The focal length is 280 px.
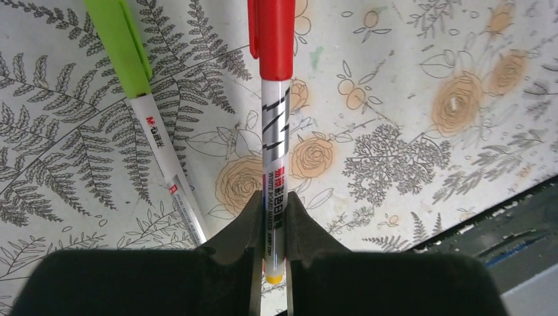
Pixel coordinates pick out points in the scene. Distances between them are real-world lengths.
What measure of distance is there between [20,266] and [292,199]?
0.484 feet

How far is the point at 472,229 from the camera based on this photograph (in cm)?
24.4

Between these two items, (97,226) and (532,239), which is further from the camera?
(532,239)

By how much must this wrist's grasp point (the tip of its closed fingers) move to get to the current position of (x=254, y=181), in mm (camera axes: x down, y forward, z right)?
(-7, 17, -12)

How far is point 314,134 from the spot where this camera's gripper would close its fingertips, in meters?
0.045

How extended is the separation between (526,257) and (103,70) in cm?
39.0

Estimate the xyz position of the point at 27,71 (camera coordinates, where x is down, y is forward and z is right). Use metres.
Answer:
(-0.037, 0.116, -0.105)

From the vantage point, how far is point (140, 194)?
15.0 cm

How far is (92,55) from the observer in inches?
4.75

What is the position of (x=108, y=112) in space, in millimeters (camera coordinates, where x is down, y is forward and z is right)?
(-22, 131, -80)

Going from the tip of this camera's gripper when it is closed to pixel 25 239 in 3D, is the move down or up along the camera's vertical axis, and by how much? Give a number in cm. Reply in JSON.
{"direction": "down", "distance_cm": 2.1}

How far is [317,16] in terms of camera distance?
0.463 ft

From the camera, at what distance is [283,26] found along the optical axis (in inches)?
3.25

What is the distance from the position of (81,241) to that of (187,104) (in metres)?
0.094

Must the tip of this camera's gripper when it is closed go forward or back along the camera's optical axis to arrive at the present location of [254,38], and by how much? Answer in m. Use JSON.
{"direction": "back", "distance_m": 0.058}

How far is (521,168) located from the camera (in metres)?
0.233

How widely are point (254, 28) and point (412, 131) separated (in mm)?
137

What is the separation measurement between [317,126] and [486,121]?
132mm

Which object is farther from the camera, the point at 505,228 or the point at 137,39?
the point at 505,228

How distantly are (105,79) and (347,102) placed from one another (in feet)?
0.403

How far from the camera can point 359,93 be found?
164mm

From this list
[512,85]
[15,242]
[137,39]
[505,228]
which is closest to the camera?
[137,39]

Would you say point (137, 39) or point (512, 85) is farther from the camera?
point (512, 85)

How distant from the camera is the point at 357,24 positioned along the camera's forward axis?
0.148 meters

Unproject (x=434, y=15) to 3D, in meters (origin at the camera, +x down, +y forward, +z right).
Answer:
(-0.082, 0.159, 0.087)

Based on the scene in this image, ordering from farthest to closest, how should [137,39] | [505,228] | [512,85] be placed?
[505,228] → [512,85] → [137,39]

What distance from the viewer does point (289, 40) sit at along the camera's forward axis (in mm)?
86
